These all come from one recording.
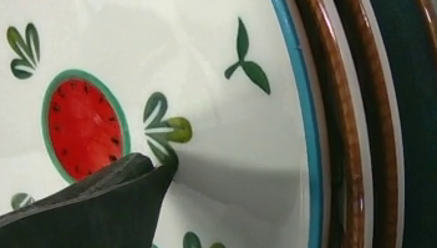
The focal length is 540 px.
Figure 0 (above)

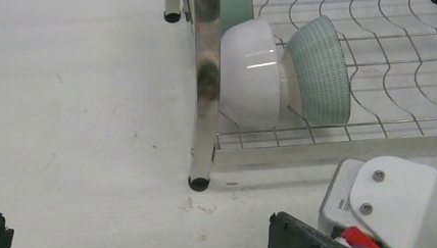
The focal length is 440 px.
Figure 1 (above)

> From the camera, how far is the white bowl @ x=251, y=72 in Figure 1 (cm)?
41.6
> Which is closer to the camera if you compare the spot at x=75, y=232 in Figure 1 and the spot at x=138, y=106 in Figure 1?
spot at x=75, y=232 in Figure 1
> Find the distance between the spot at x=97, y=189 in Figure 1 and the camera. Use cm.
46.5
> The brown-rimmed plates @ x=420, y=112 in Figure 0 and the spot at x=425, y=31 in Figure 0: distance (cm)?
1.8
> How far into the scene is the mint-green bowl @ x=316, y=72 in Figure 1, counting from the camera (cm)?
43.3
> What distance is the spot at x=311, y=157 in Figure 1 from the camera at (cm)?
46.5
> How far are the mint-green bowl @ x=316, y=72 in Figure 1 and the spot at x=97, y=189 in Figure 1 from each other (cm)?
25.1
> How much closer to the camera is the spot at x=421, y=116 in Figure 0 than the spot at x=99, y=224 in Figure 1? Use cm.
32.8
